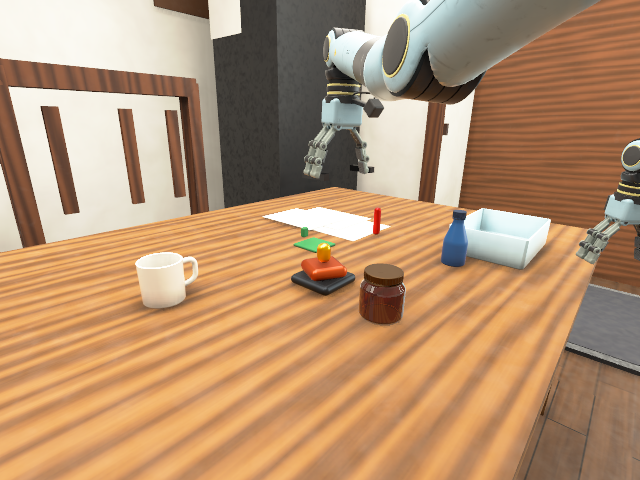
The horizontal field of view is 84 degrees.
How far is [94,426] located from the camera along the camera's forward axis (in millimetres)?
423

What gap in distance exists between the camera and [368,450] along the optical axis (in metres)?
0.399

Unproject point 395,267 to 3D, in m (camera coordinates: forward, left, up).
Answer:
(0.667, -0.141, -0.051)

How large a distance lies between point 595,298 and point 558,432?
1.346 metres

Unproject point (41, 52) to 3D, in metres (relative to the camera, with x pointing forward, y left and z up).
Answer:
(2.094, 1.636, 1.101)

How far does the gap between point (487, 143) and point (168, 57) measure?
2594 millimetres

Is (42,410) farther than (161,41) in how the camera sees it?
No

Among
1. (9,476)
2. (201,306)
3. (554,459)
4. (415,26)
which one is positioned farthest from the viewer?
(554,459)

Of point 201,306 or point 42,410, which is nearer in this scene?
point 42,410

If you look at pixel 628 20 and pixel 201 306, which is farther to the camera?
pixel 628 20

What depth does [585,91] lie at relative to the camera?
2480mm

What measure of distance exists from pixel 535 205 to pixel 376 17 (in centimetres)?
189.3

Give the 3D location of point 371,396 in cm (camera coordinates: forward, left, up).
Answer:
(47.7, -6.9, -20.9)

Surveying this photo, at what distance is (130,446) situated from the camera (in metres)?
0.398

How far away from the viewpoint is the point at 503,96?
2815 mm

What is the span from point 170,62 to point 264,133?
3.393 ft

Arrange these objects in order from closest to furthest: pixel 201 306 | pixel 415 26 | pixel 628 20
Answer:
pixel 415 26 → pixel 201 306 → pixel 628 20

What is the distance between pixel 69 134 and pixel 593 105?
3.513 metres

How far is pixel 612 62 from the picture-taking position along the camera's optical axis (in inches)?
92.77

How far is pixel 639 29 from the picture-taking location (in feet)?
7.349

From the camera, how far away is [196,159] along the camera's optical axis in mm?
1733

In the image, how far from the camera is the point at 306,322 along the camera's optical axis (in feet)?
2.126

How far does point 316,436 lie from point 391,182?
258.0 cm
